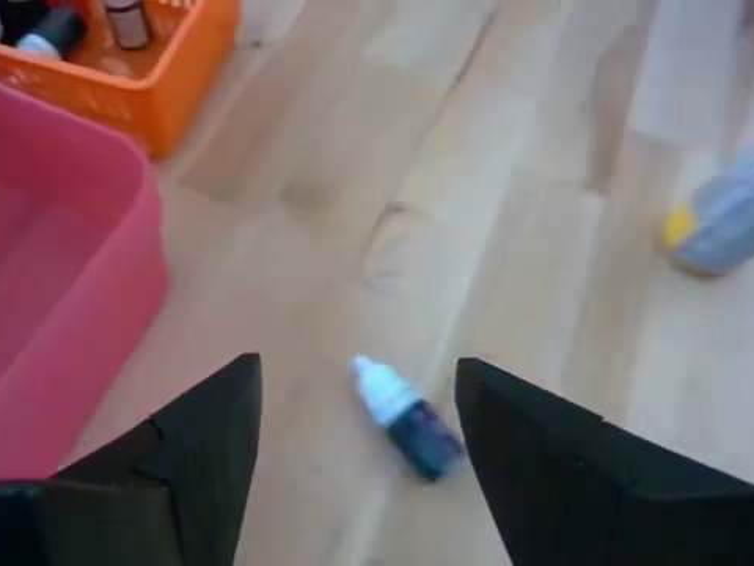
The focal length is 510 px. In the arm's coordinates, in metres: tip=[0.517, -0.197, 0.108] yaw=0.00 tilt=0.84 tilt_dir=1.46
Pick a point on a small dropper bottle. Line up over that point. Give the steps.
Small dropper bottle: at (401, 411)
Where the gripper would land: (316, 448)
Gap right in the image: about 0.027 m
Gap up in the image: about 0.010 m
Image right, in the arm's axes = (cos(yaw), sin(yaw)) = (cos(0.00), sin(0.00)) = (1.000, 0.000)
Image up, in the arm's axes = (-sin(yaw), cos(yaw)) = (0.000, 1.000)
Move = gap right * image right + gap up * image up = 0.027 * (1.000, 0.000) + 0.010 * (0.000, 1.000) = (0.027, 0.010) m
New position = tip + move = (0.517, -0.197) + (0.027, 0.010) = (0.544, -0.187) m
Length of the move = sqrt(0.027^2 + 0.010^2) = 0.029 m
Lined up before the move (within 0.02 m)? 0.029 >= 0.02, so no
